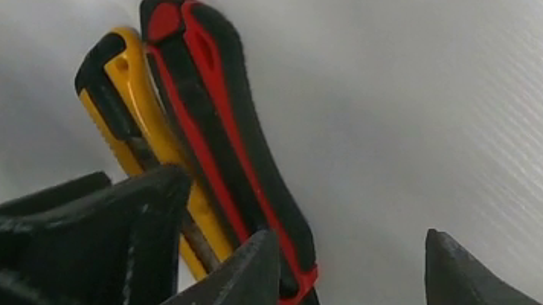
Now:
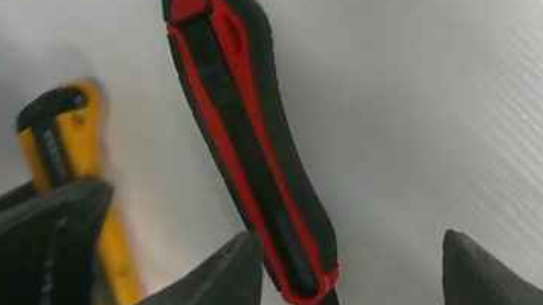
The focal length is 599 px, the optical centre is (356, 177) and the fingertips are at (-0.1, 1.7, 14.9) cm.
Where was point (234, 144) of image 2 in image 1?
[211, 152]
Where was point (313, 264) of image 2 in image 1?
[292, 265]
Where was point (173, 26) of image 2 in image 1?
[150, 45]
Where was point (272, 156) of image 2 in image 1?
[247, 162]
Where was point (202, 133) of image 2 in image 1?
[182, 142]
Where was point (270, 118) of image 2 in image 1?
[244, 127]
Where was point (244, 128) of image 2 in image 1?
[220, 137]
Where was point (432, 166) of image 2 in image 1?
[413, 163]
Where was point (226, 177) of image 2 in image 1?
[206, 183]
